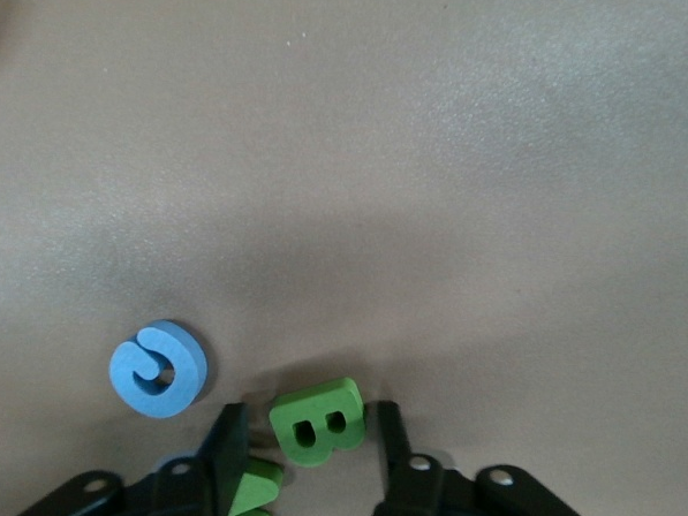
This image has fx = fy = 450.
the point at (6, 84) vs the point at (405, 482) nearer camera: point at (405, 482)
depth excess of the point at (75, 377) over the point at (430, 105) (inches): 1.0
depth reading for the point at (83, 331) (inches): 6.3
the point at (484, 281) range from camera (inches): 5.7
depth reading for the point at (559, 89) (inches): 5.3
